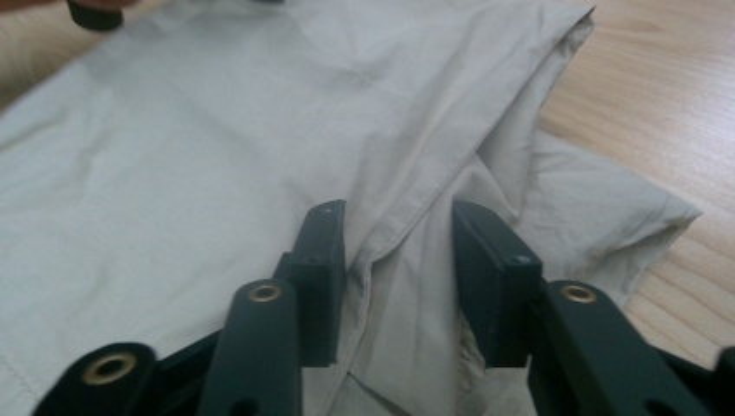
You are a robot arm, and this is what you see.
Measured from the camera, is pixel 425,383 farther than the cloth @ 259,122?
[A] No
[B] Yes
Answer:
[A] No
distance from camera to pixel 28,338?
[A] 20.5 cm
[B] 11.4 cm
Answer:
[B] 11.4 cm
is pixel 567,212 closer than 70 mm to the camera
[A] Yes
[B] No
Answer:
[B] No
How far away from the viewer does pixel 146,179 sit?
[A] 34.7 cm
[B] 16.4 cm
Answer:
[B] 16.4 cm
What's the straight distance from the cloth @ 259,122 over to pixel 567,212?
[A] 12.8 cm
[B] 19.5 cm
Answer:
[A] 12.8 cm
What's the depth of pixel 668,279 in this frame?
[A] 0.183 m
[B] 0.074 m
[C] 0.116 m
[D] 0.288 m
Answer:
[C] 0.116 m
